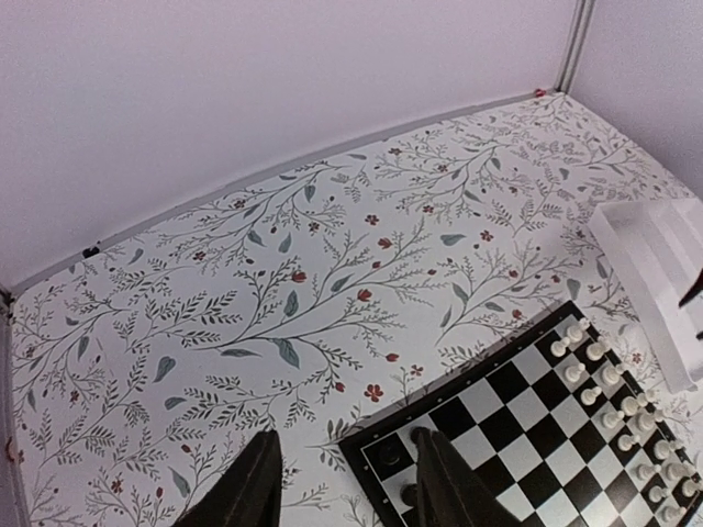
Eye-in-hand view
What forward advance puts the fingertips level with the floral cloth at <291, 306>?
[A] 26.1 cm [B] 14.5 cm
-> A
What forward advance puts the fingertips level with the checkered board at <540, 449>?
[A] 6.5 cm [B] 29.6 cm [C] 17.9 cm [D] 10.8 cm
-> D
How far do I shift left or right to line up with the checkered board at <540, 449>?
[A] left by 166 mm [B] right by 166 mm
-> B
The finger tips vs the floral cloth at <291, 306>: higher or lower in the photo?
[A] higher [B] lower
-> B
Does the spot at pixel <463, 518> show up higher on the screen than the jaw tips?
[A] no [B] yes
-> A
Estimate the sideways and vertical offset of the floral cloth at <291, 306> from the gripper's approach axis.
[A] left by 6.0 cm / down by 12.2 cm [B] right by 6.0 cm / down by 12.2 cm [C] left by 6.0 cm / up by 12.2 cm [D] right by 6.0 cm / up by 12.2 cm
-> A
